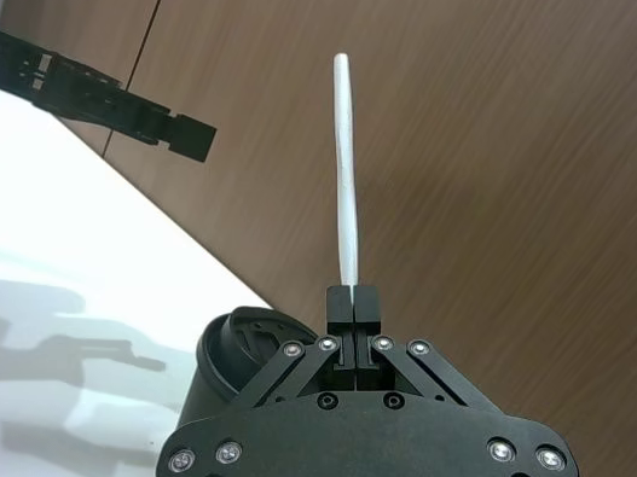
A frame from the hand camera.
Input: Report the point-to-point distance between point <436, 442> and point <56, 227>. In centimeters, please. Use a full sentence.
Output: A straight line from point <436, 442> to point <56, 227> would be 47.6 cm long.
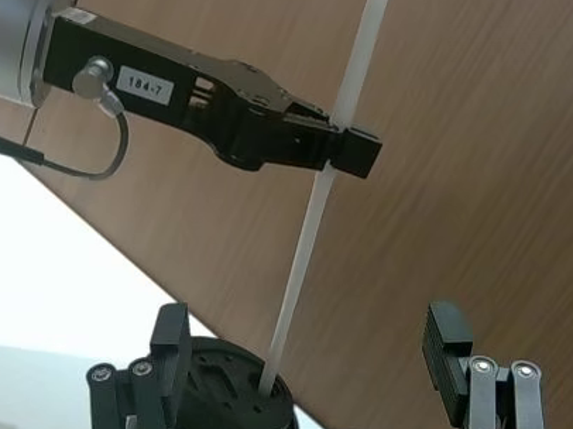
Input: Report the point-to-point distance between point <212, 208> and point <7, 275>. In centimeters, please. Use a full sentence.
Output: A straight line from point <212, 208> to point <7, 275> would be 18.9 cm long.
